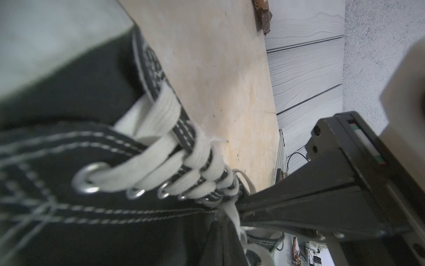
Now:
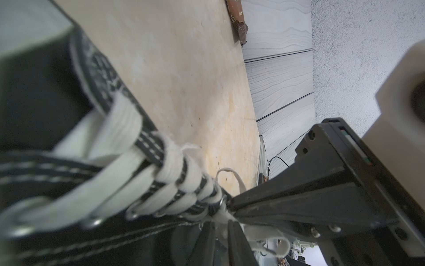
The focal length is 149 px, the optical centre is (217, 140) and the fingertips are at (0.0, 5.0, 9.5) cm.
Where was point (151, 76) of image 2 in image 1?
[178, 67]
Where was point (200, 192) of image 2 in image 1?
[220, 183]
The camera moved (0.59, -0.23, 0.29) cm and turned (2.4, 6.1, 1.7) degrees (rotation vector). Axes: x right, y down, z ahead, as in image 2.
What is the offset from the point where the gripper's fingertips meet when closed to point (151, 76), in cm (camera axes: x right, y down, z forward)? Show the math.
Match in image 1: (178, 67)
Lens distortion: small
Corrected for the turn = (178, 67) rotated by (-2.4, -6.1, -1.7) degrees = (159, 74)
Shift in x = 159 − 151 = 8 px, too small to triangulate
Depth ≈ 11.2 cm
Right of the camera ≈ -5.0 cm
Down from the camera ≈ -4.5 cm
From the fingertips = (right, down, depth) − fingertips = (-5.0, -4.5, 11.2) − (0.0, 5.0, 9.5) = (-5.0, -9.5, 1.7) cm
Between the fingers? no
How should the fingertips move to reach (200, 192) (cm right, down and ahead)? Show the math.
Match in image 1: (220, 183)
Lens distortion: small
Corrected for the turn = (220, 183) rotated by (-2.4, -6.1, -1.7) degrees = (205, 190)
Shift in x = 205 − 200 = 5 px, too small to triangulate
Depth ≈ 7.9 cm
Right of the camera = (x − centre x) × depth / focal length = (200 − 217) × 7.9 / 149 = -0.9 cm
Down from the camera = (y − centre y) × depth / focal length = (192 − 140) × 7.9 / 149 = 2.8 cm
From the fingertips = (right, down, depth) − fingertips = (-0.9, 2.8, 7.9) − (0.0, 5.0, 9.5) = (-0.9, -2.2, -1.6) cm
Between the fingers? no
